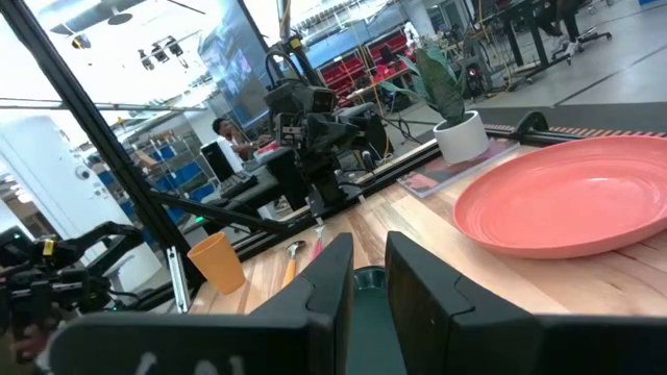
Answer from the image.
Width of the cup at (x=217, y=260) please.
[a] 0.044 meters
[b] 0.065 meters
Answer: [b]
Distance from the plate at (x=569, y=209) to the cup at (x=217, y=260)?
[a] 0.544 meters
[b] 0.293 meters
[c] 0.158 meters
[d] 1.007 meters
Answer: [a]
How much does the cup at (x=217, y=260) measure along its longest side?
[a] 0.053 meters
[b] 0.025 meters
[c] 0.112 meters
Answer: [c]
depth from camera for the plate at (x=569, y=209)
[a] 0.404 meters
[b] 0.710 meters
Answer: [a]
